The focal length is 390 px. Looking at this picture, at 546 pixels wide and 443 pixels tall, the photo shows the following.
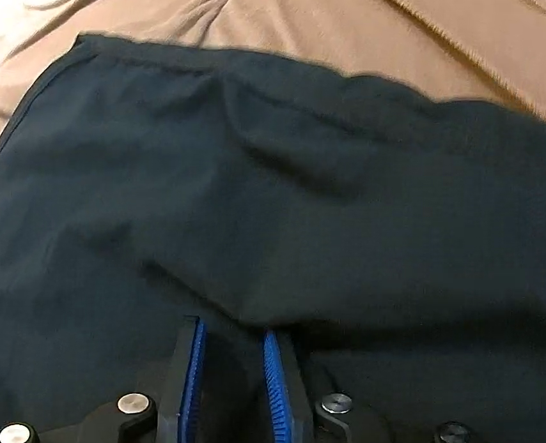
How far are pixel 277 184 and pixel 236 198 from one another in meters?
0.014

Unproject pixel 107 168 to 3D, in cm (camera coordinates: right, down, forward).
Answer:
(-6.2, -2.0, 14.2)

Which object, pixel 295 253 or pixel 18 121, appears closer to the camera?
pixel 295 253

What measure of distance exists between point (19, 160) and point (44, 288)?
0.065 m

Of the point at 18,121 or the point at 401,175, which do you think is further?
the point at 18,121

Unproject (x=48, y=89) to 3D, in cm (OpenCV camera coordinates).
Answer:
(-10.9, -6.6, 16.9)

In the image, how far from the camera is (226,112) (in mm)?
141

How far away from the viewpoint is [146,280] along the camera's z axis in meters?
0.123

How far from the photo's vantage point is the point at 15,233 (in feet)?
0.460

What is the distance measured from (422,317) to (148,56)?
0.148 m

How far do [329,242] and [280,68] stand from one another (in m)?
0.069

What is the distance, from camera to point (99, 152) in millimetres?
145

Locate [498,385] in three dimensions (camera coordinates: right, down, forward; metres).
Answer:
(0.064, 0.045, 0.094)

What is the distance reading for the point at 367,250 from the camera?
11.1cm

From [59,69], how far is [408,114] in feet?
0.542

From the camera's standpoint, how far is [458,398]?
96mm

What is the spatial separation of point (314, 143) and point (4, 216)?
13.0cm

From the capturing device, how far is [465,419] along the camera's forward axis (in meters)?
0.092

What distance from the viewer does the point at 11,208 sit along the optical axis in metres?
0.145

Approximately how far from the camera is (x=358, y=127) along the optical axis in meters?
0.128
